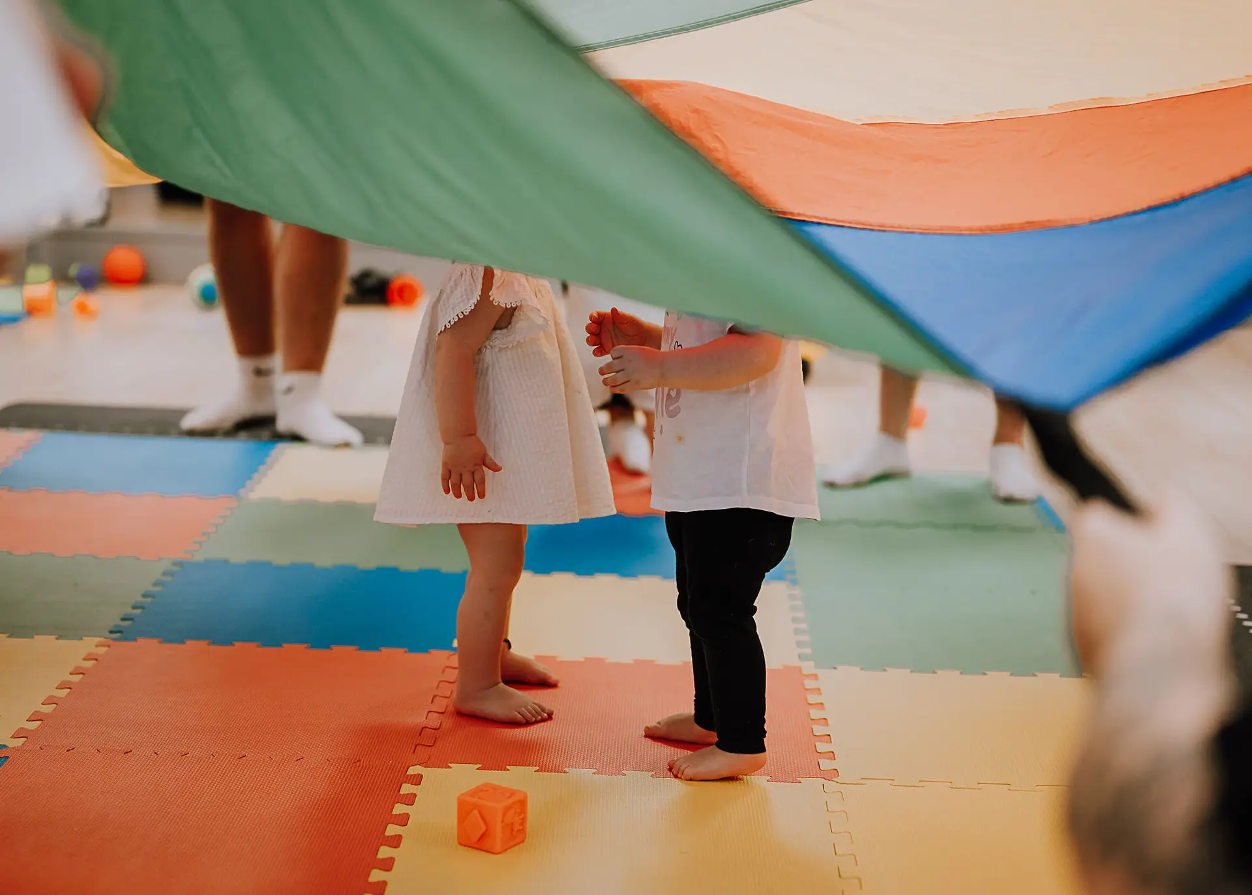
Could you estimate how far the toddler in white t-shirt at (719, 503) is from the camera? 2.56 m
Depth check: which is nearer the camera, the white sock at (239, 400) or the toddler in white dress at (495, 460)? The toddler in white dress
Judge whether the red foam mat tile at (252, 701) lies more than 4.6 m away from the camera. No
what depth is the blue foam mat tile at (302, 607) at 3.24 m
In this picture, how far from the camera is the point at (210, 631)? 3.12 m
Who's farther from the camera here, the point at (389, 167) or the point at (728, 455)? The point at (728, 455)
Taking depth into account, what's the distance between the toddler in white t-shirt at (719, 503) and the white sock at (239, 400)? 2.12 m
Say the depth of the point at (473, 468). 2.69 m
